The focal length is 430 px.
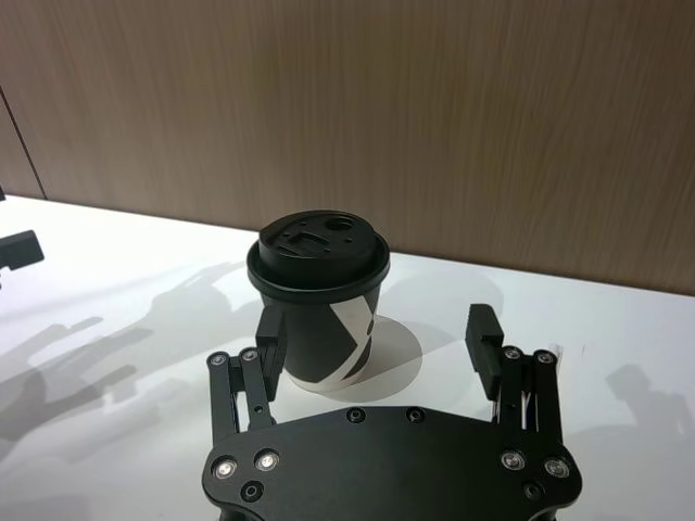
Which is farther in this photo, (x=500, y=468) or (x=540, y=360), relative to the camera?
(x=540, y=360)

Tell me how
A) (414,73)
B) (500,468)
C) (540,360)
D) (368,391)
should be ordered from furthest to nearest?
(414,73), (368,391), (540,360), (500,468)

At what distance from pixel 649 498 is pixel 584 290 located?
190mm

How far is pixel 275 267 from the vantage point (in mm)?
249

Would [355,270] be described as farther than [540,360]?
Yes

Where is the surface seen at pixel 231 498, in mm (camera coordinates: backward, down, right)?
(-102, 58, -28)

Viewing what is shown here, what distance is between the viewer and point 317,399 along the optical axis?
0.29 metres

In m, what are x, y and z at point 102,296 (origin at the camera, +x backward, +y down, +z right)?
(-0.401, 0.035, -0.234)

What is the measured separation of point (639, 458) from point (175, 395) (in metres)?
0.30

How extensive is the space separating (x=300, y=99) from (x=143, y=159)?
8.69 inches

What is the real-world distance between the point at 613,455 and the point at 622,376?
70mm

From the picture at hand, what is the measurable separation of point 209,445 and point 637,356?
316mm

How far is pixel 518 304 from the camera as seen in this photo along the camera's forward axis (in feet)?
1.23

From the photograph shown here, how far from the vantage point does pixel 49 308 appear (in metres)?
0.38

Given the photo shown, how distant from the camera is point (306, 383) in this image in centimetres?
29.3

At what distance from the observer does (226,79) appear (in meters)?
0.42

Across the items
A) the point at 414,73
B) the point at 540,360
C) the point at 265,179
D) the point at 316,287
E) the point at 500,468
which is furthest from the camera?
the point at 265,179

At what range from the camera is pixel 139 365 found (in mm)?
323

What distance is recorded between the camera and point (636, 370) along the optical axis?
31.3cm

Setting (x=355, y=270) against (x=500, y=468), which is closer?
(x=500, y=468)

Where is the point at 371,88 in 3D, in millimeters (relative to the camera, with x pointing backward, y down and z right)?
(-376, -152, 20)

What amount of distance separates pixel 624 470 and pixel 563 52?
0.951ft

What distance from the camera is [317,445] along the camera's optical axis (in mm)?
112
